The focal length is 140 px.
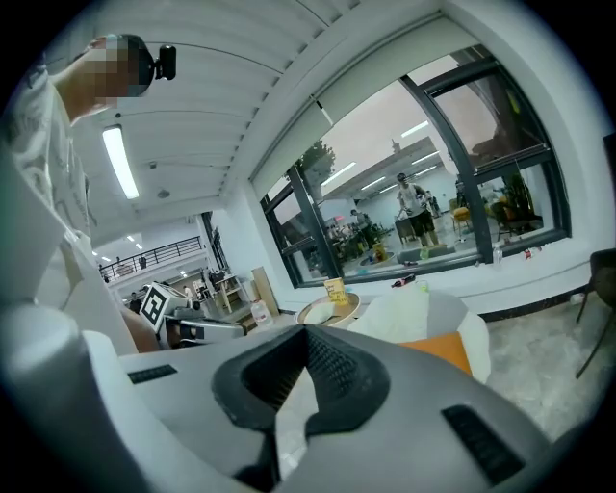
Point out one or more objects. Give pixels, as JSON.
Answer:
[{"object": "pillow", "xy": [438, 351]}]

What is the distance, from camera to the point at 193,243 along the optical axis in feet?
17.552

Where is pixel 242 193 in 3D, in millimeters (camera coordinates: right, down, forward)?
(-1099, -973, 2216)

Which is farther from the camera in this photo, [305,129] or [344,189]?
[344,189]

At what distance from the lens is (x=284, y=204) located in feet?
6.980

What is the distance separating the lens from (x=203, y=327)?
7.06 inches

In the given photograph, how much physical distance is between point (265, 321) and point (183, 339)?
87.00 inches

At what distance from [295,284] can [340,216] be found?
1.350 meters

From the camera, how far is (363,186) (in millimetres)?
1635

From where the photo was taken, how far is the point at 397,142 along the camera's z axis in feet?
3.526

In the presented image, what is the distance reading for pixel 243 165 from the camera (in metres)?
2.000

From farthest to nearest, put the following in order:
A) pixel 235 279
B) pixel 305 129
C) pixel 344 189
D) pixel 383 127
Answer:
pixel 235 279 → pixel 344 189 → pixel 305 129 → pixel 383 127

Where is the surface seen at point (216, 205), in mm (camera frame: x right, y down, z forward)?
(-1894, -943, 2642)

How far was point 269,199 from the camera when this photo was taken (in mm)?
2249

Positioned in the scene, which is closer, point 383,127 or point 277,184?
point 383,127

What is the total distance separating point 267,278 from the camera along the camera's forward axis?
2.465 m

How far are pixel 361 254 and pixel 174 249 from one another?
22.598 ft

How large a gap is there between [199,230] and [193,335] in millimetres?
6899
